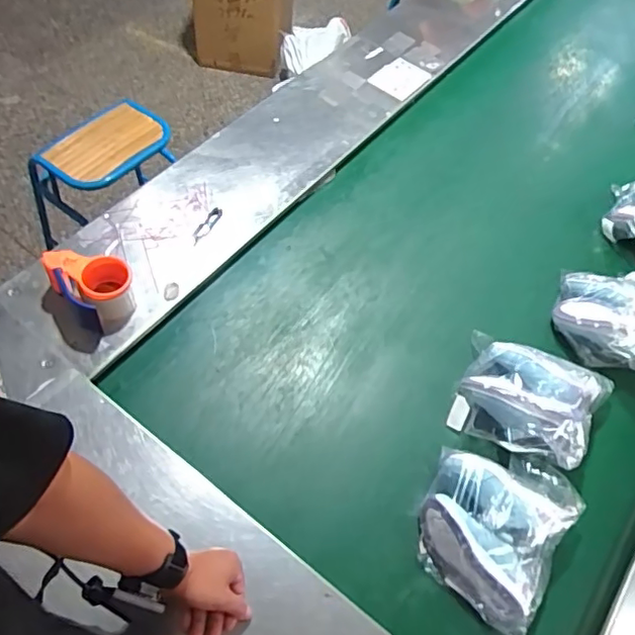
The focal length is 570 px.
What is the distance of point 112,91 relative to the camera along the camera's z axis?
234.2 centimetres

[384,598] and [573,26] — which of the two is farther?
[573,26]

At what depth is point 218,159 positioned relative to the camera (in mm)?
1159

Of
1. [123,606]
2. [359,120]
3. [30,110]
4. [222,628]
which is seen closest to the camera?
[123,606]

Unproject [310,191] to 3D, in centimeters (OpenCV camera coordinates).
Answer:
(-1.3, -25.7, 115.8)

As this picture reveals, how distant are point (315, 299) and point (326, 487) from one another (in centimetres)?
32.7

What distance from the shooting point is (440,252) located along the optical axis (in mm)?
1123

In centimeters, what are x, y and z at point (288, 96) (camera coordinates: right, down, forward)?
(-6.6, -50.3, 129.3)

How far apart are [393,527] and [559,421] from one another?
0.289m

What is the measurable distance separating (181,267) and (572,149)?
37.60 inches

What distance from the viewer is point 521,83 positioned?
1433 millimetres

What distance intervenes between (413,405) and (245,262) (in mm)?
402

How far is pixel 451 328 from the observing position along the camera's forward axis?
39.70 inches

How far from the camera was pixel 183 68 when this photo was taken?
7.934ft

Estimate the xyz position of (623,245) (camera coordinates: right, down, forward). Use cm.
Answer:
(59.9, -14.2, 111.3)

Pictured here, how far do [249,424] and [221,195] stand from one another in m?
0.457

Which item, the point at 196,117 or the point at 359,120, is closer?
the point at 359,120

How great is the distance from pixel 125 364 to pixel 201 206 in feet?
1.110

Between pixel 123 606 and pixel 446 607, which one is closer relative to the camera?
pixel 123 606

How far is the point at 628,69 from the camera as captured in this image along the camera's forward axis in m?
1.521

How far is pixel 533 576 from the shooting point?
2.403 feet

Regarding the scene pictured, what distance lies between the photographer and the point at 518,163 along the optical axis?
1.299 meters

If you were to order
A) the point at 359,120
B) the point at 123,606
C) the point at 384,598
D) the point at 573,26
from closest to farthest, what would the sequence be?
the point at 123,606 < the point at 384,598 < the point at 359,120 < the point at 573,26
